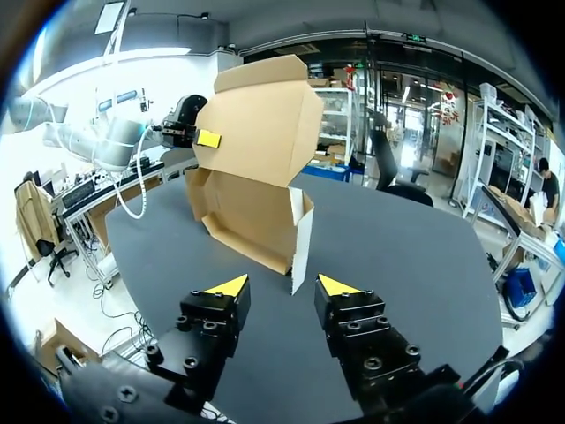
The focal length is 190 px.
Roughly how far is the point at (255,66) from the point at (220,218) in the actual scene? Give it in mm. Tell me briefly.
313 mm

Tell me how far into the scene the point at (302,137) sits, measured from the camera. Give it in mm. Tell me briefly.
It's roughly 198 mm from the lens.

Can you measure the point at (302,162) to the point at (302,137)? Give it in mm. Tell me briefly.
The distance is about 30 mm.

Need to know the nearer one: the point at (136,192) or the point at (220,218). Tell me briefly.
Looks like the point at (220,218).

What's the as-the-crow-flies distance from the point at (150,152) to the point at (136,192)? Give it in mm. Tell me briefly.
My estimate is 1254 mm.

which one closer to camera, the point at (302,162) or the point at (152,217)? Tell me briefly.
The point at (302,162) is closer.

